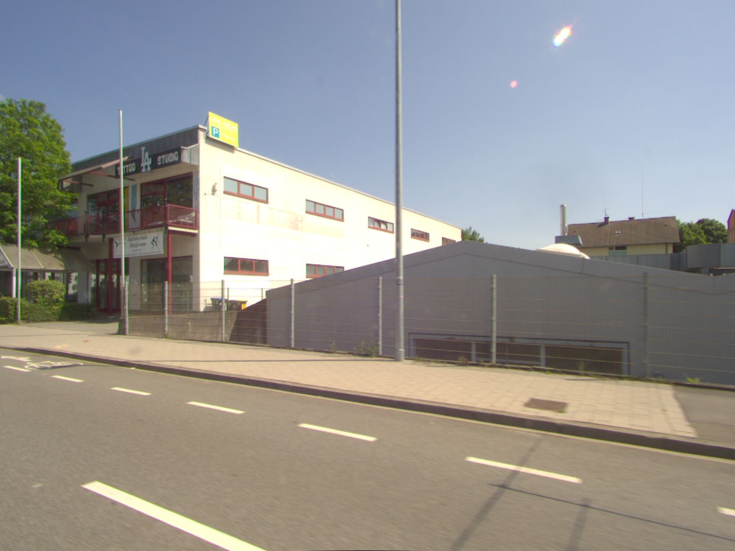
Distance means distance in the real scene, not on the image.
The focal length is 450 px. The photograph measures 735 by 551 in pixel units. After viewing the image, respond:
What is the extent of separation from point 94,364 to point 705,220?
84.9m

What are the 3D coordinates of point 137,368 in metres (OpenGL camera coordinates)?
(-4.72, -1.84, -9.15)

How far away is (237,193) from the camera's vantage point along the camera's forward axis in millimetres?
23880

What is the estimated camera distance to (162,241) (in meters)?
20.8

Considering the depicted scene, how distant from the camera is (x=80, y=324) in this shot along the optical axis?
18307mm

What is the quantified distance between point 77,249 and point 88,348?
52.0 ft

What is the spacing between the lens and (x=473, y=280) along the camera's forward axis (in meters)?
13.9

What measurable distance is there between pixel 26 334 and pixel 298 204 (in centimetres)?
1620

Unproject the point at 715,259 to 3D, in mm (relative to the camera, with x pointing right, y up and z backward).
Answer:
(12300, 555, -16153)

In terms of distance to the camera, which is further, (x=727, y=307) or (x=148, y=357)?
(x=727, y=307)

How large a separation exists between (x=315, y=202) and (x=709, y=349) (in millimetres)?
22991

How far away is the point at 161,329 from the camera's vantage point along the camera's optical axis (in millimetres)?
15969

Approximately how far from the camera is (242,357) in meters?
9.94

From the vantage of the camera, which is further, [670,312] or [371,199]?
[371,199]

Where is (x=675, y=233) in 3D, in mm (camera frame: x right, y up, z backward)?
(39395, 5119, -58396)

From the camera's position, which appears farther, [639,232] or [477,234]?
[639,232]

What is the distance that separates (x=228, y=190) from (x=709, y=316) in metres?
20.4

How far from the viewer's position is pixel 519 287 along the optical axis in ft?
43.4

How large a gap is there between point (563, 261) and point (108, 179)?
982 inches

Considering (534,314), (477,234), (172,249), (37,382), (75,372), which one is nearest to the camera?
(37,382)

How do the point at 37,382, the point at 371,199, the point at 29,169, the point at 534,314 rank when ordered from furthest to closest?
the point at 371,199
the point at 29,169
the point at 534,314
the point at 37,382

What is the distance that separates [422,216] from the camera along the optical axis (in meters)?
44.2

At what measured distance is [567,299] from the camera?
1255 cm
